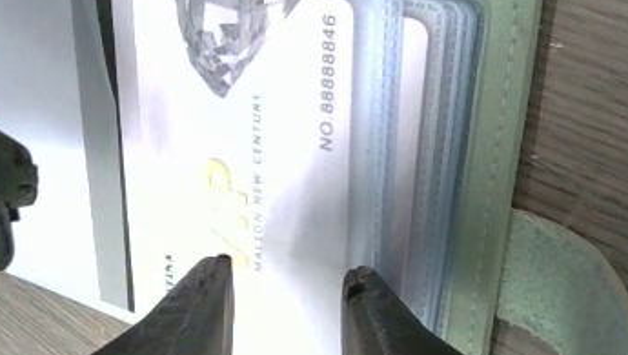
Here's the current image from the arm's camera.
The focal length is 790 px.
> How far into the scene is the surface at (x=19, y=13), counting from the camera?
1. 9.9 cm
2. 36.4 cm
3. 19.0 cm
3.
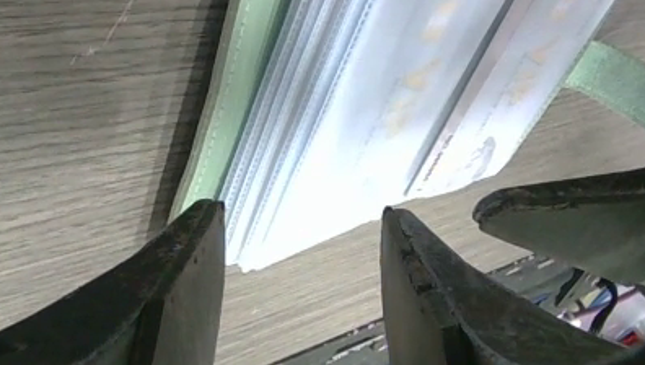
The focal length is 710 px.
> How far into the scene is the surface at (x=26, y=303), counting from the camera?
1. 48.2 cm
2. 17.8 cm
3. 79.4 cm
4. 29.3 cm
2.
